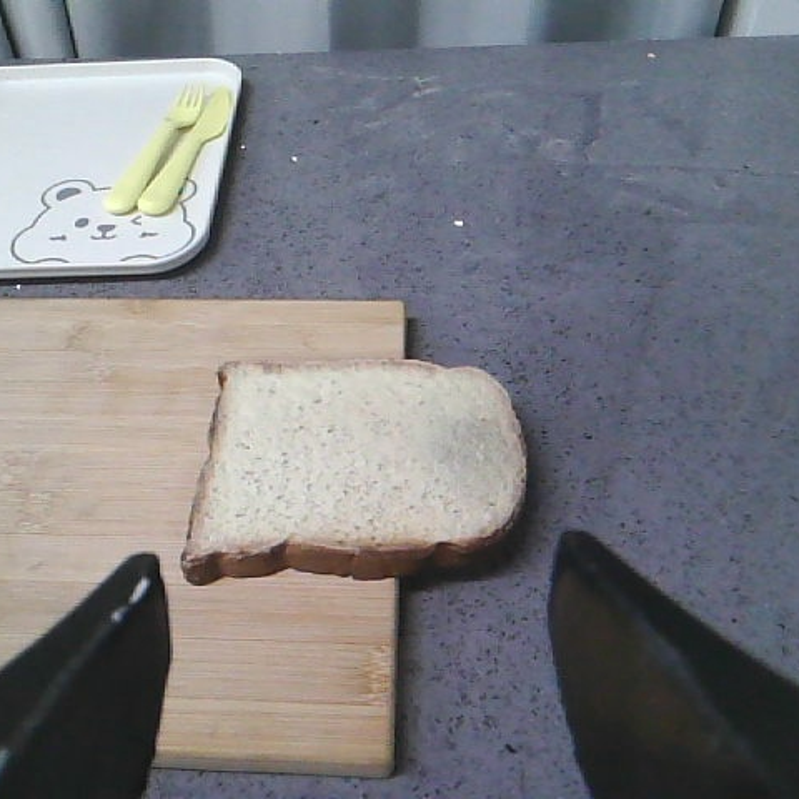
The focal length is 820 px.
What distance separates the bread from the camera?
(A) 342 millimetres
(B) 753 millimetres
(A)
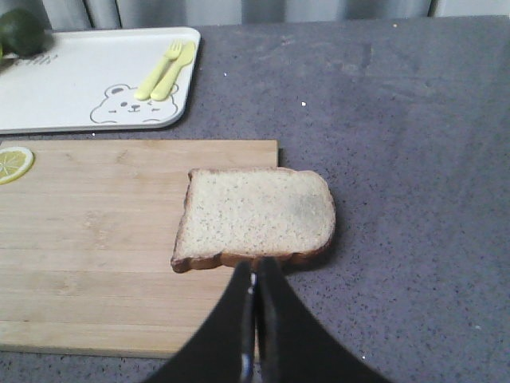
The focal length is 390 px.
What distance separates the tray at pixel (x=76, y=87) from the camera?
(A) 562 millimetres
(B) 332 millimetres
(A)
